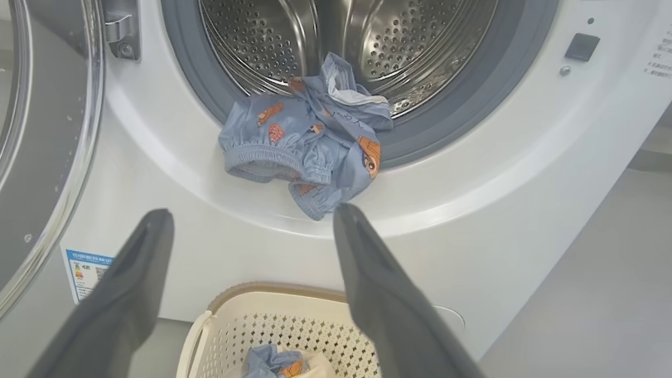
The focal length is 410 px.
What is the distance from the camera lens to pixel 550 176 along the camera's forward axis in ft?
1.47

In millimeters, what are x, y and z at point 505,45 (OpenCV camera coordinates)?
(151, -130, 390)

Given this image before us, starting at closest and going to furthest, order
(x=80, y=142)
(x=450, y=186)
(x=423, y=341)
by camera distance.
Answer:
1. (x=423, y=341)
2. (x=80, y=142)
3. (x=450, y=186)

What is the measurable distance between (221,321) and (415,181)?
0.28 metres

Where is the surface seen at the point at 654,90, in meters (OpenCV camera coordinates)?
(0.282, -0.088, 0.402)

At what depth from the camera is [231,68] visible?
0.46 m

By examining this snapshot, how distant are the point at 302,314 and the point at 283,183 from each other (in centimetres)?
18.8

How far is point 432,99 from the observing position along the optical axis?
0.45m

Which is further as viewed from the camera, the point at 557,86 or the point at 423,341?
the point at 557,86

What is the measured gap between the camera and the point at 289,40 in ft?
2.25

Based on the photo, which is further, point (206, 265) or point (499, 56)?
point (206, 265)

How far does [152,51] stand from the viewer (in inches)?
14.00

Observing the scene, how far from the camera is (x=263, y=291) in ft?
1.65

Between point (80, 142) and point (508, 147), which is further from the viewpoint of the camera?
point (508, 147)

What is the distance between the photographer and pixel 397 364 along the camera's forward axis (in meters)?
0.07

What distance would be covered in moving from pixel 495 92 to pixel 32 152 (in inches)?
15.42

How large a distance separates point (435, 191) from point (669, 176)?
1354mm

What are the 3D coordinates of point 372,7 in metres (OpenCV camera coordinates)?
(0.059, -0.300, 0.679)

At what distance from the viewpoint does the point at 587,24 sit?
382 millimetres

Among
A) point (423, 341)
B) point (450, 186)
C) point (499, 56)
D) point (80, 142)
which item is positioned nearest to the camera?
point (423, 341)

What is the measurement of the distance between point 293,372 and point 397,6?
572mm

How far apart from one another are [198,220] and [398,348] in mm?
414

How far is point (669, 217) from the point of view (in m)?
1.21
